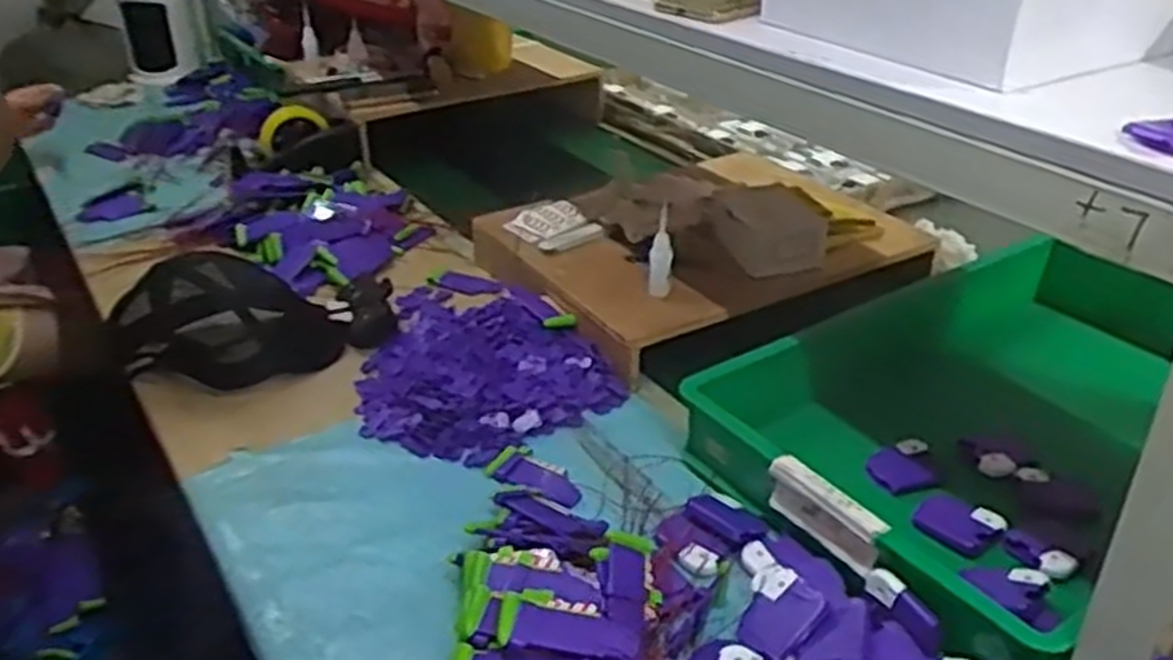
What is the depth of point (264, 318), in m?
1.04
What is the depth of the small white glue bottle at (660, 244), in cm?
102.7
